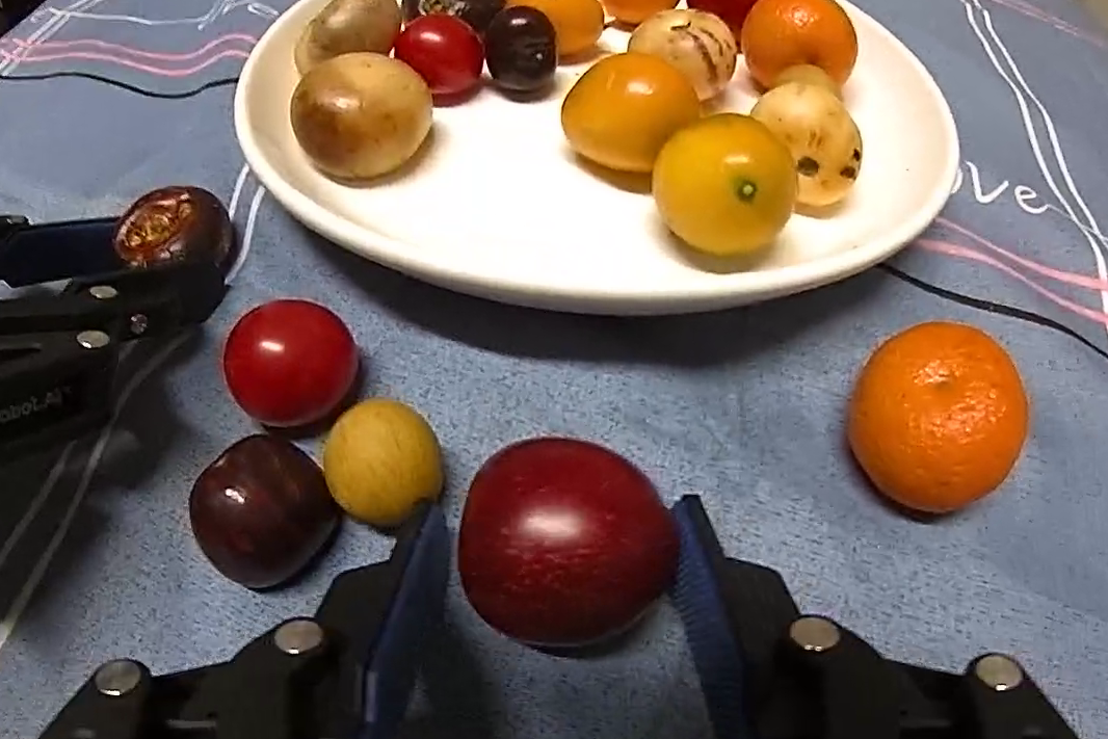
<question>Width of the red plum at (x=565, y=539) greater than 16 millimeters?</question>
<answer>yes</answer>
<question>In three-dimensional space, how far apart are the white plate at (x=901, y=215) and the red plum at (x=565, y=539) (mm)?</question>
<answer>129</answer>
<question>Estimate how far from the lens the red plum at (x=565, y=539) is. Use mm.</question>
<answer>99</answer>
